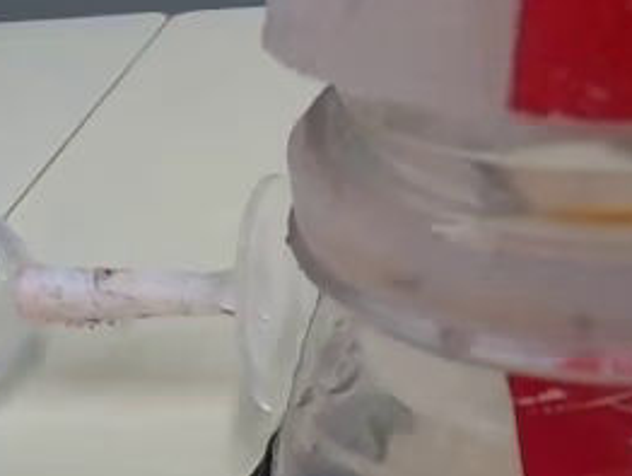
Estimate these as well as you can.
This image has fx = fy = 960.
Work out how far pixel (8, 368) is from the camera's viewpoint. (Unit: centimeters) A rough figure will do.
Somewhere near 33 centimeters.
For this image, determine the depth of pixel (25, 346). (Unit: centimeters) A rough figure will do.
About 34 centimeters from the camera.
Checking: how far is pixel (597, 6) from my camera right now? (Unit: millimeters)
I'd say 65 millimeters.
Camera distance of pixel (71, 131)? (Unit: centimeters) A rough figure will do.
Roughly 51 centimeters.
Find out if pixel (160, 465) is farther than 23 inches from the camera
No
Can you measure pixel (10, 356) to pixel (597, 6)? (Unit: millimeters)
Looks like 292 millimeters.
